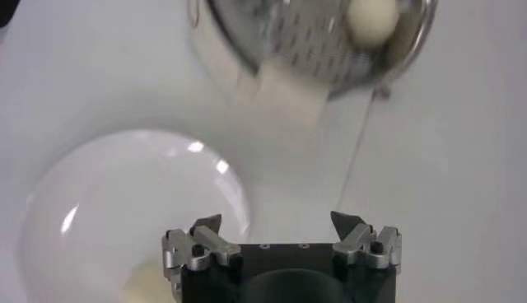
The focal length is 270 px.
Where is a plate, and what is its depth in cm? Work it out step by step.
Pixel: (142, 181)
Edge pixels: (88, 142), (145, 261)
Size in pixels = sqrt((145 - 88)**2 + (261 - 142)**2) = 132 px
True size ~ 19.7 cm
Depth = focal length * true size / size in pixels = 270 * 19.7 / 132 = 40.3 cm
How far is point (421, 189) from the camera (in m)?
0.663
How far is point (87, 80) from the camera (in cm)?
38.0
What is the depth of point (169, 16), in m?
0.419
